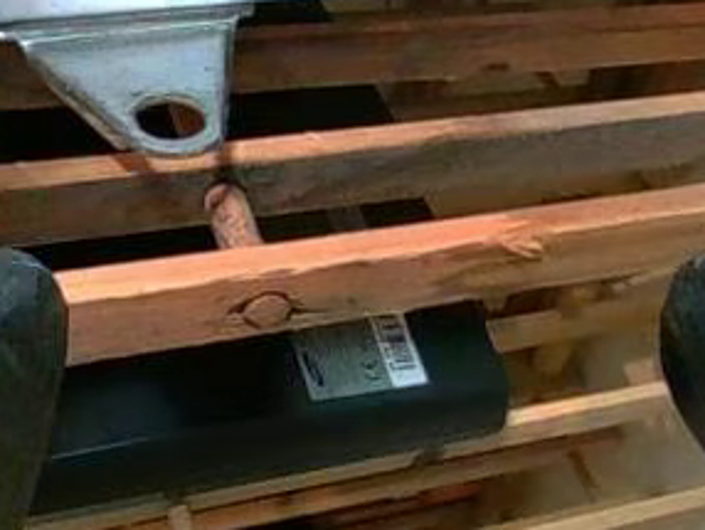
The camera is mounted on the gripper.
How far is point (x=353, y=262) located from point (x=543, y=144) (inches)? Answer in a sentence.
Measured point to point, point (x=353, y=262) and point (x=543, y=144) are 2.2in apart.
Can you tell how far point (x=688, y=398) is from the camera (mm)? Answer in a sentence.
In this image, the depth of point (x=688, y=398) is roughly 100mm.
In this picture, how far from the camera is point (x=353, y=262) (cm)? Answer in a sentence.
The range from the camera to point (x=353, y=262) is 16.4cm.
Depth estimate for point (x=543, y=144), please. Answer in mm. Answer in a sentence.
The depth of point (x=543, y=144) is 200mm.
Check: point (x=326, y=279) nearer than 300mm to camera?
Yep.
